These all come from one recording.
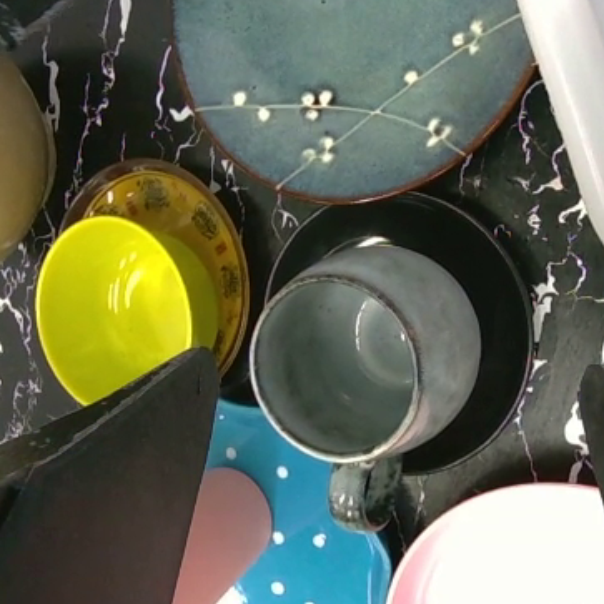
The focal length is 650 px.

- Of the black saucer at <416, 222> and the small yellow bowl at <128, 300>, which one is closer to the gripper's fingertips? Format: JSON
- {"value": "black saucer"}
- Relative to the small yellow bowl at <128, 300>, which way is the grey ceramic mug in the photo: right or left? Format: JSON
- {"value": "right"}
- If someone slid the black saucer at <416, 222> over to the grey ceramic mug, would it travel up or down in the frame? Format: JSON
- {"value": "down"}
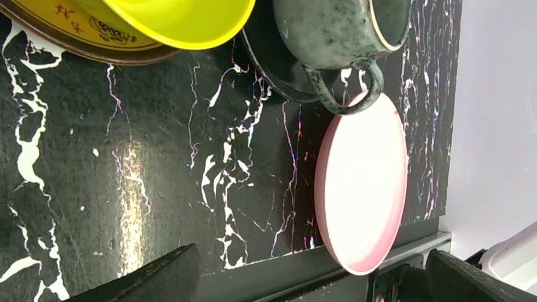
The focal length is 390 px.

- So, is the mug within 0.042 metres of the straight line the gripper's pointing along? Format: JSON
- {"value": true}
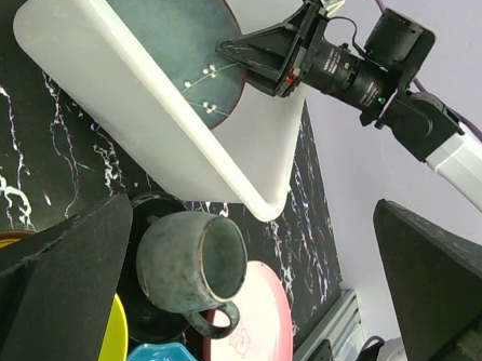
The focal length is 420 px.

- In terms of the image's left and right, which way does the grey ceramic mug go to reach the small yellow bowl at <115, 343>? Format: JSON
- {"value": "left"}
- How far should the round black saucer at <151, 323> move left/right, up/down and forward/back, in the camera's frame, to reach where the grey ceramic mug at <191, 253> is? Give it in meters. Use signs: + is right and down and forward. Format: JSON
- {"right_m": 0.04, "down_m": -0.08, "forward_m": -0.04}
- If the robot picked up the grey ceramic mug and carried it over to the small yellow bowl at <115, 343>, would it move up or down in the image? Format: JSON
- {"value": "down"}
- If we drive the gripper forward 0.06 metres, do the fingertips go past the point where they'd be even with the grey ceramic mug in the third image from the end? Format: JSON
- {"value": false}
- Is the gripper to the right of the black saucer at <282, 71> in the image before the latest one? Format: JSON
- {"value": true}
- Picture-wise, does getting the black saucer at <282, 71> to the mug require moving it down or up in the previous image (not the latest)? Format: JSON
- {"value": "up"}
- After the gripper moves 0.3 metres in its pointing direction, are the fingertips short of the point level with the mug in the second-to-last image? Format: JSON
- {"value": false}
